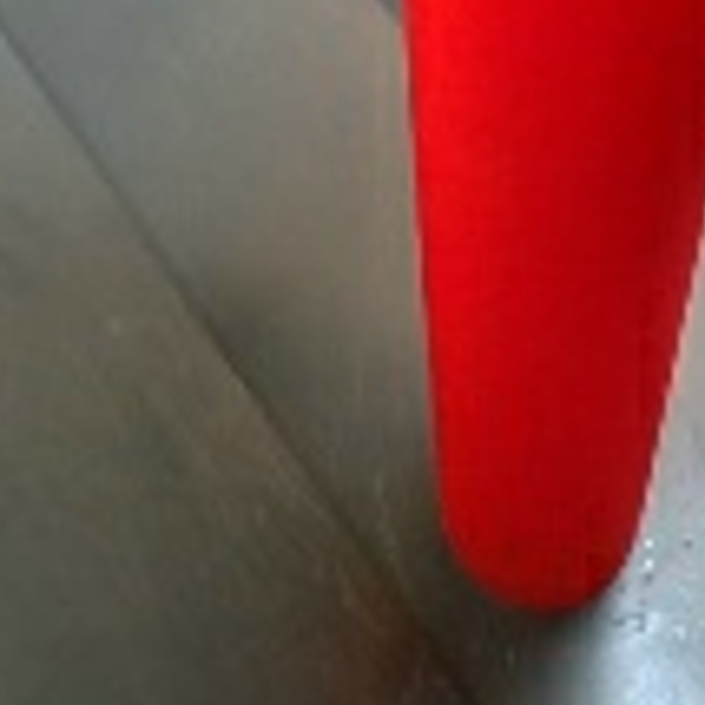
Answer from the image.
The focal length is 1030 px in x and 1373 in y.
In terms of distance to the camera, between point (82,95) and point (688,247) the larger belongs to point (82,95).
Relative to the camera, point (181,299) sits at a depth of 274 mm.
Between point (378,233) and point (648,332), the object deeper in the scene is point (378,233).
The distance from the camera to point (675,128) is 126 mm.
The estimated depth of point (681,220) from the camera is 143 mm.
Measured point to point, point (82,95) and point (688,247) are 206 mm apart.
